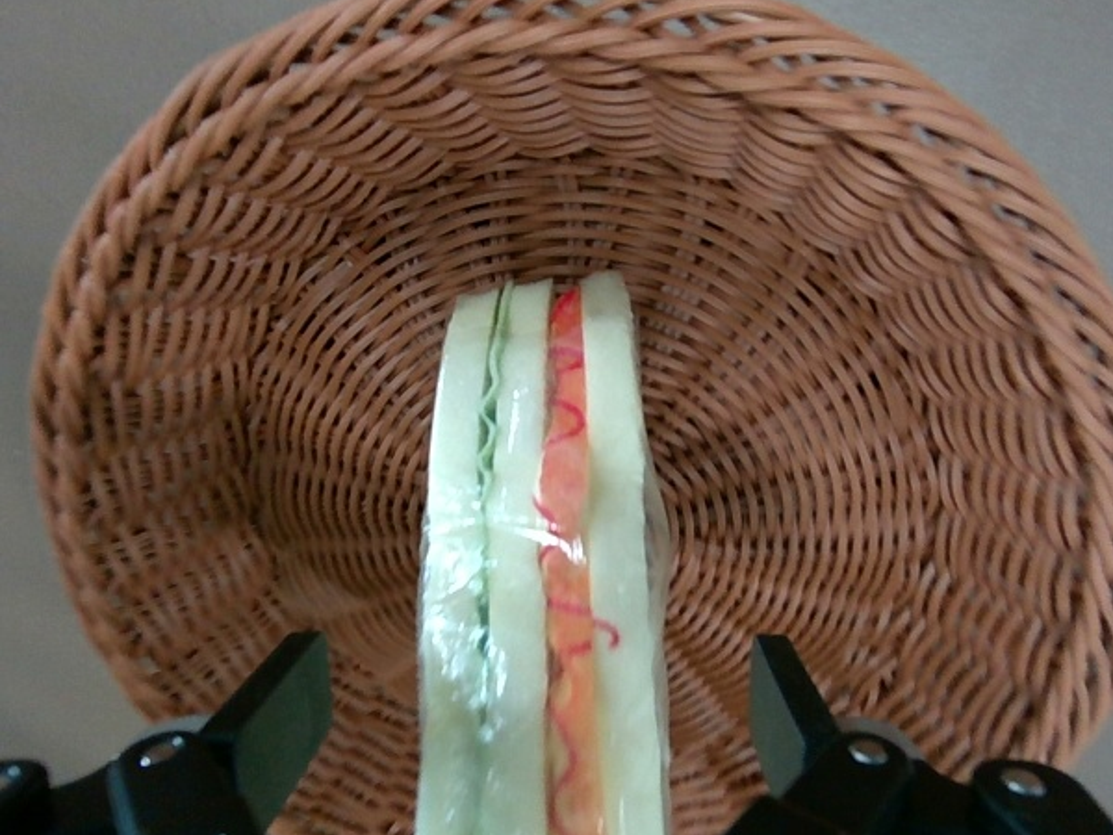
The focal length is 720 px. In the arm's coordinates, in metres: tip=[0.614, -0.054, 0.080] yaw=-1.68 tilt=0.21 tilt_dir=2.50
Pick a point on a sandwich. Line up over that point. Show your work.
Sandwich: pixel (544, 609)
Going straight down, the gripper lands at: (545, 644)
Offset right in the picture: about 0.001 m
Offset up in the picture: about 0.015 m
Picture right, in the arm's axes = (cos(yaw), sin(yaw)) = (cos(-1.68), sin(-1.68)) = (-0.109, -0.994)
Picture up, in the arm's axes = (-sin(yaw), cos(yaw)) = (0.994, -0.109)
Move = offset right * picture right + offset up * picture up = 0.001 * (-0.109, -0.994) + 0.015 * (0.994, -0.109) = (0.015, -0.003) m
Target = tip + move = (0.614, -0.054) + (0.015, -0.003) = (0.629, -0.057) m
Length of the move = sqrt(0.015^2 + (-0.003)^2) = 0.015 m
Lined up before moving (within 0.02 m)? 0.015 < 0.02, so yes
